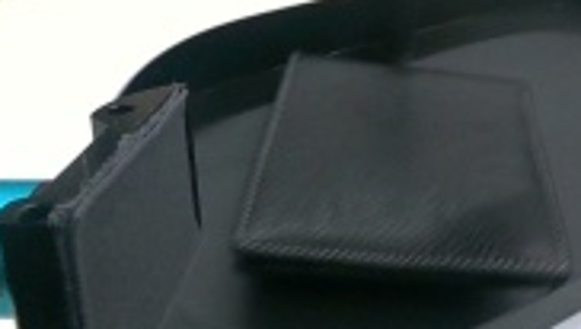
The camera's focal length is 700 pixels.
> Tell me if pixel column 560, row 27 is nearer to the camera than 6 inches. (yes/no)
No.
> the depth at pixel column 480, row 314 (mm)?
Estimated at 218 millimetres.
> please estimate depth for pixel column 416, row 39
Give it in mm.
Maybe 317 millimetres.
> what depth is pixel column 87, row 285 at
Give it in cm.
The depth is 7.5 centimetres.
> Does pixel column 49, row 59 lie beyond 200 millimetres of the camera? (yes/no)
Yes.
